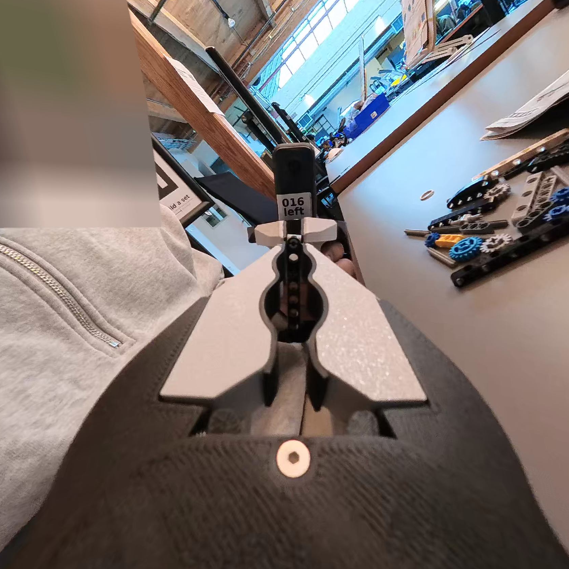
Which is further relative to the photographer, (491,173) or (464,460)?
(491,173)

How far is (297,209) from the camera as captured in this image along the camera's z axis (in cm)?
30.4

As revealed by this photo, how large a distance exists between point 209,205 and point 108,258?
0.548 metres

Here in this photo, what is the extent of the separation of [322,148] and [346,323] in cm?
343.3

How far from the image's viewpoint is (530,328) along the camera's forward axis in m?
0.122

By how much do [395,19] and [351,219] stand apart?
20.724 feet

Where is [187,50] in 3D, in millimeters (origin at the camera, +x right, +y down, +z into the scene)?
(-1400, -3412, 3843)

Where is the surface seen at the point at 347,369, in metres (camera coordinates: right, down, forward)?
(0.016, 0.022, 0.071)

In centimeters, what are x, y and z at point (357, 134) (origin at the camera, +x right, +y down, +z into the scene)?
(52.0, -107.2, 186.2)

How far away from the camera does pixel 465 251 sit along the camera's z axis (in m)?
0.181

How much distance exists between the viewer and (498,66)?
0.518 m

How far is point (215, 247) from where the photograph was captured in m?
4.548

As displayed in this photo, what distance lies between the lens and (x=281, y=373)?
0.805ft

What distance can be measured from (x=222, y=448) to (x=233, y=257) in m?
4.746

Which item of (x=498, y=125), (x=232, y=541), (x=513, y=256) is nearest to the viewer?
(x=232, y=541)

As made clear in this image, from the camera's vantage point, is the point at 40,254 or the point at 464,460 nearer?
the point at 464,460

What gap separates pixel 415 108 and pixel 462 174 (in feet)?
1.955

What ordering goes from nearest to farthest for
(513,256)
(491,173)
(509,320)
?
(509,320), (513,256), (491,173)

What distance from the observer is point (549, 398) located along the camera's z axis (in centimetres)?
10.0

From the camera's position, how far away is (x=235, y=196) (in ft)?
4.058

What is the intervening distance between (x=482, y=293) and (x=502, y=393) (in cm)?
6.4

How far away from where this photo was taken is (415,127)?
0.676 meters

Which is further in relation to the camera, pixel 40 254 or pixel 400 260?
pixel 400 260
